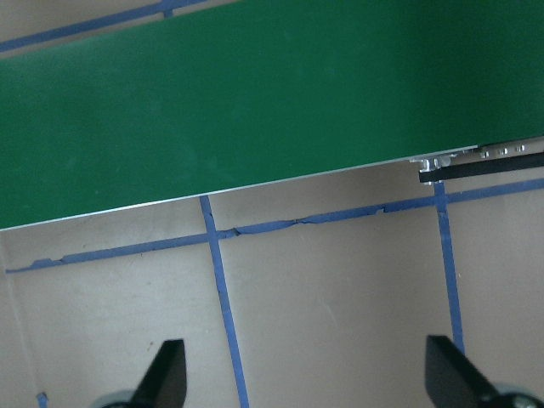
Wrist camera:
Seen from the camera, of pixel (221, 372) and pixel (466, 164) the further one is pixel (221, 372).
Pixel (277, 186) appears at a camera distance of 37.7 centimeters.
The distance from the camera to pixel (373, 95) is 29.2 centimeters.
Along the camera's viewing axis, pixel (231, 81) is 30.8 centimeters out.
